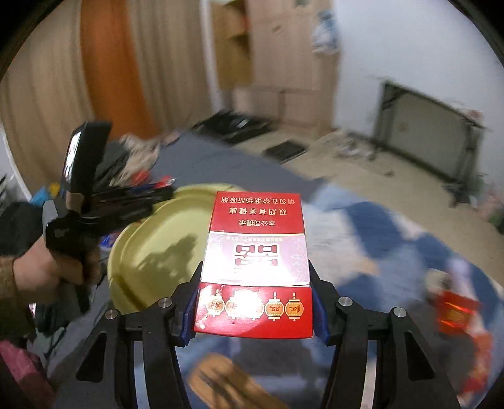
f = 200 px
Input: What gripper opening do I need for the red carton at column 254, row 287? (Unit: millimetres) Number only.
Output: 53
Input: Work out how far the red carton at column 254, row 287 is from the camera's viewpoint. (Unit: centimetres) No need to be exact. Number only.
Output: 9
